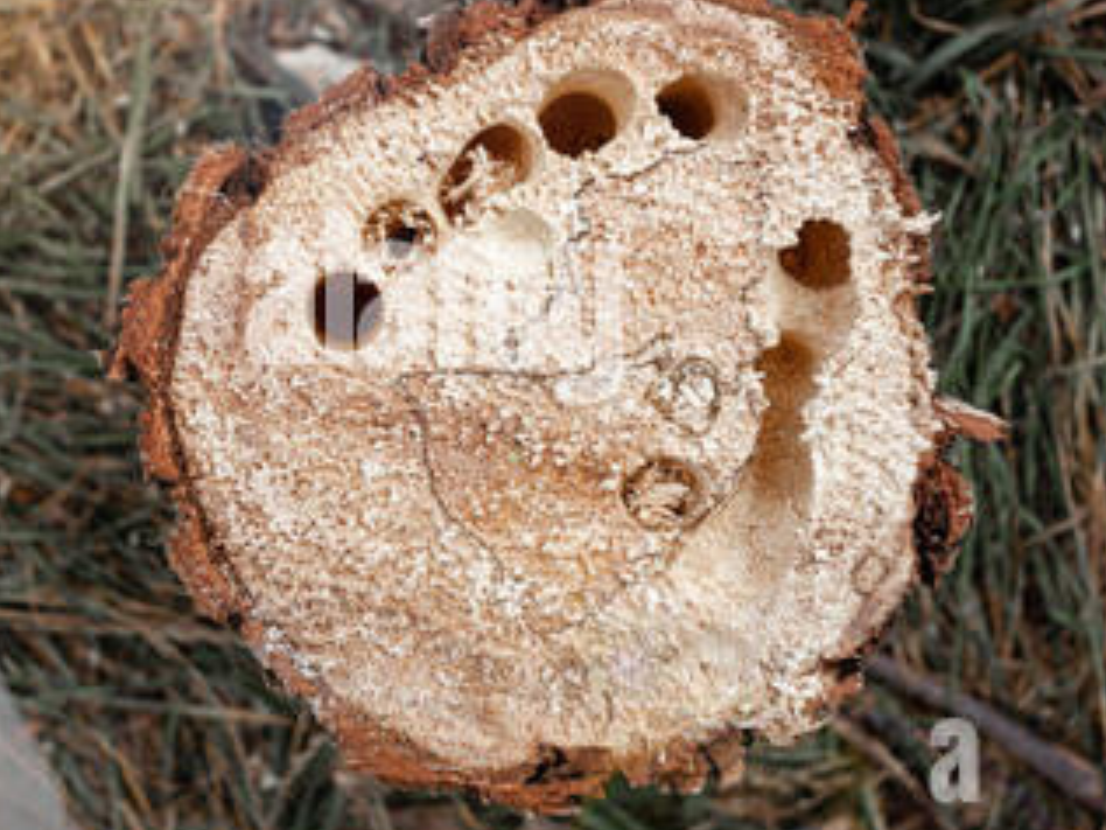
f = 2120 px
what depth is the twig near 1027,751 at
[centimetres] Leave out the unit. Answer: 59
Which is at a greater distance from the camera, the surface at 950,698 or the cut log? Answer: surface at 950,698
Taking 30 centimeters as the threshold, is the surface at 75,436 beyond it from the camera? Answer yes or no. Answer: yes
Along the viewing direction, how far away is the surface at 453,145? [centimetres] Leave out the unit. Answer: 40
